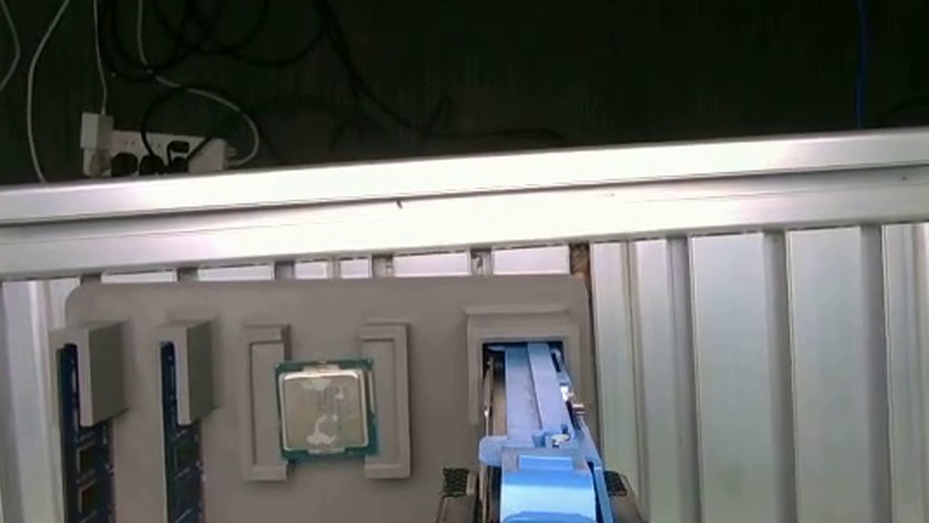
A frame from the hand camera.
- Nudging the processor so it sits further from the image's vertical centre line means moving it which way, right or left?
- left
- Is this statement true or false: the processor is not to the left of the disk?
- false
